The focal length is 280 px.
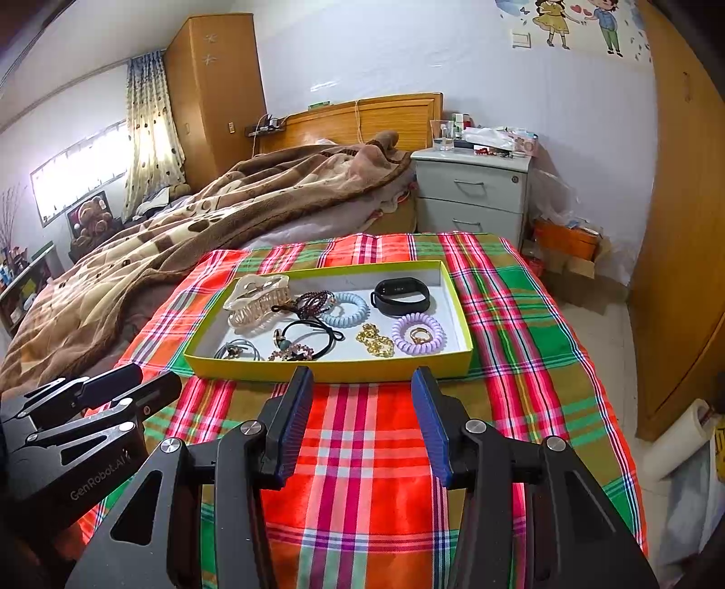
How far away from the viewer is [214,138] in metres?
1.57

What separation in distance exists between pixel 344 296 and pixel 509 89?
1.29 metres

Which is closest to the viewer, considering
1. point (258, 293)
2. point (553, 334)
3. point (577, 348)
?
point (577, 348)

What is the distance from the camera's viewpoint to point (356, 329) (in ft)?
0.97

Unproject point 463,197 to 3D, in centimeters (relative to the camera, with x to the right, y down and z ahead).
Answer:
(34.7, -36.0, 84.9)

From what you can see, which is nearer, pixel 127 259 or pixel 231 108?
pixel 127 259

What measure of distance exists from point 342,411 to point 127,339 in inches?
20.51

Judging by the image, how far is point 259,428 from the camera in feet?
0.25

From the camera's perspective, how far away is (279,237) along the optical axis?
2.115 ft

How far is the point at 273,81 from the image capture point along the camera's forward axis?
1569 millimetres

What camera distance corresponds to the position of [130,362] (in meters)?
0.28

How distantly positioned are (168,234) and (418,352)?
0.95 m

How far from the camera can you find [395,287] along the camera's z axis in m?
0.33

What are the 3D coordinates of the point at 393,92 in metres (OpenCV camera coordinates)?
(0.182, -1.151, 1.191)

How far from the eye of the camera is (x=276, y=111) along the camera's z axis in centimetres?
172.2

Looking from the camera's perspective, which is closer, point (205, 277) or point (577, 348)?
point (577, 348)

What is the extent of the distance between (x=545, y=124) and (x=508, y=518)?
4.582 feet

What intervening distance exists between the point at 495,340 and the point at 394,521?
19.3 centimetres

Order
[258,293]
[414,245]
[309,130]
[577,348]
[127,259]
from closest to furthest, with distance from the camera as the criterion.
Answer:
[577,348] < [258,293] < [414,245] < [127,259] < [309,130]

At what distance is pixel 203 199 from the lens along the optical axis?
1.07 meters

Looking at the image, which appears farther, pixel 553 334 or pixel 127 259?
pixel 127 259

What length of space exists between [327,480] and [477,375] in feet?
0.51

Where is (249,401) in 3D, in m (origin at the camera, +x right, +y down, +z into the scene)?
(-0.102, 0.090, 0.233)
